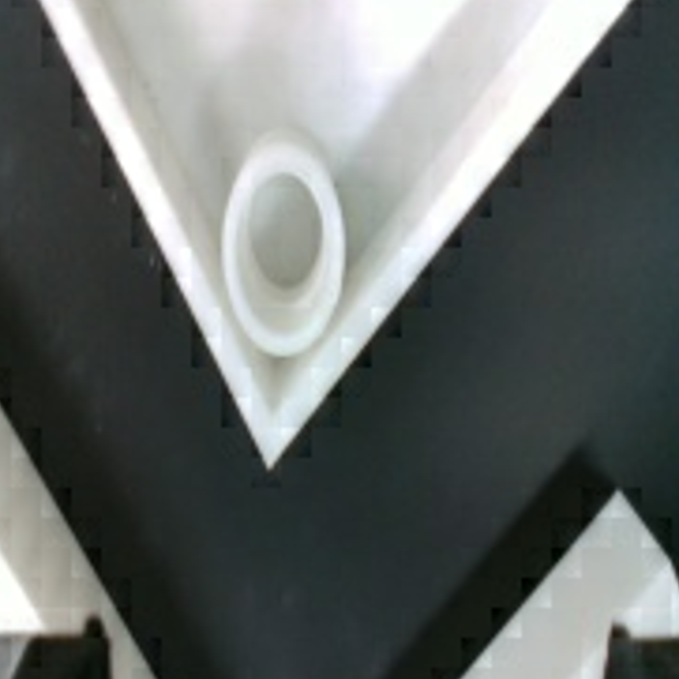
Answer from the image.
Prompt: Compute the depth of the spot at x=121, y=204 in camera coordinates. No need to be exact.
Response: 7 inches

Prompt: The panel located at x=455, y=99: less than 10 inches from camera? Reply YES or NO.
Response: YES

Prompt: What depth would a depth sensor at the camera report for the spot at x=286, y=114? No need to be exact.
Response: 7 inches

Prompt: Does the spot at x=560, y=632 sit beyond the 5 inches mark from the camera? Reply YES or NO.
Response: YES

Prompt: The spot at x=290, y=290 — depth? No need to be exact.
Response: 7 inches

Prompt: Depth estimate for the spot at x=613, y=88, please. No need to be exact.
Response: 7 inches

